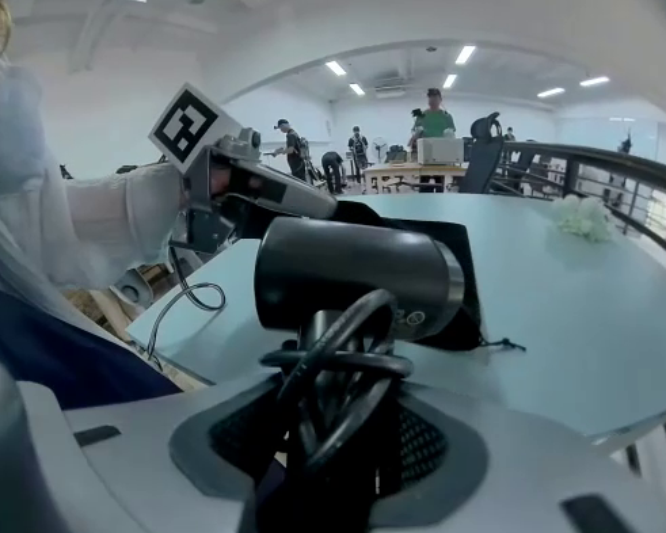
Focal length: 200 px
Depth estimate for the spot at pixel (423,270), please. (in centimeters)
Maybe 10.7 centimeters.
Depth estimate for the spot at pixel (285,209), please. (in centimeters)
Maybe 18.6 centimeters.
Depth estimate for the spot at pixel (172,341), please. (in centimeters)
Maybe 23.6 centimeters.
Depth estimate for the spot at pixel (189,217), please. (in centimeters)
Maybe 18.4 centimeters.
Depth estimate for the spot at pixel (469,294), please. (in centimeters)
Maybe 22.7 centimeters.
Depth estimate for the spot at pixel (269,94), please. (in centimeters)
Maybe 355.5 centimeters.
